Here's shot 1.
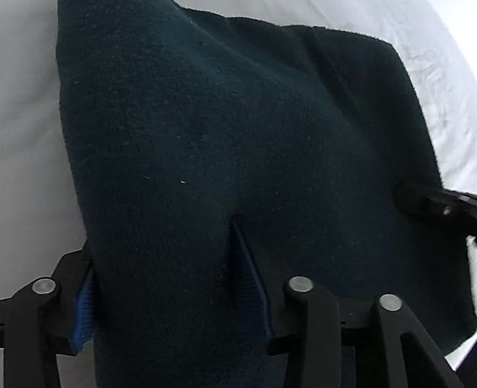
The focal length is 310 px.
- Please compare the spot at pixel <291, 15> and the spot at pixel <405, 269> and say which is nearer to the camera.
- The spot at pixel <405, 269>
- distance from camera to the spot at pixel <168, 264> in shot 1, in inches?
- About 4.2 inches
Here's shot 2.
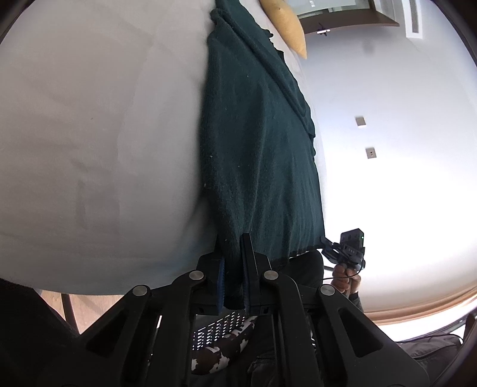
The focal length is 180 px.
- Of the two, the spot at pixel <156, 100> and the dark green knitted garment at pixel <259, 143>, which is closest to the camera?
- The spot at pixel <156, 100>
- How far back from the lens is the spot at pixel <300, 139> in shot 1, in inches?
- About 6.6 inches
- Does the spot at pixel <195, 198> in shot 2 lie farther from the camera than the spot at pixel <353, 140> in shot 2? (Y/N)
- N
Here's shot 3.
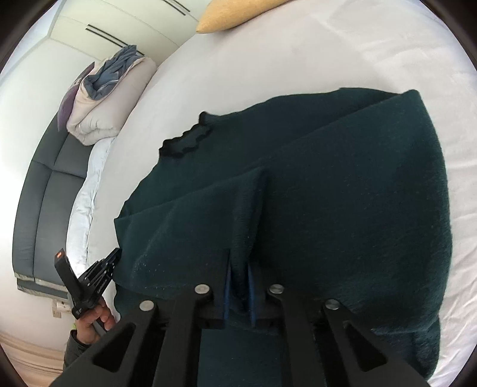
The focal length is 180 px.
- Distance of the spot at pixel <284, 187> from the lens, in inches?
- About 4.7 inches
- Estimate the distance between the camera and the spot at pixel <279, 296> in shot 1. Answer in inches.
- About 3.2 inches
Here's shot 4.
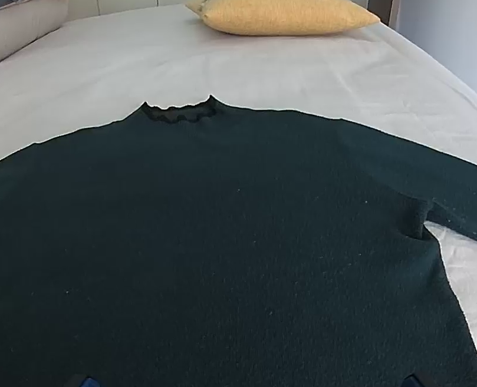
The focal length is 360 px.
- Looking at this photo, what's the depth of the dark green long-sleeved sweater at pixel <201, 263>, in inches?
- About 9.8 inches
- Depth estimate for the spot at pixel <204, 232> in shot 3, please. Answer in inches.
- About 5.8 inches
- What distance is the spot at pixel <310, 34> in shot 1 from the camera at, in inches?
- About 8.3 inches
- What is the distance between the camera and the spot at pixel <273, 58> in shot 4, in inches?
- About 25.8 inches
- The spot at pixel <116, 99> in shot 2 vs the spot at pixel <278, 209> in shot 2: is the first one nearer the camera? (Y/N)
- Y
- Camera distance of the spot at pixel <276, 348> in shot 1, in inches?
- About 2.9 inches
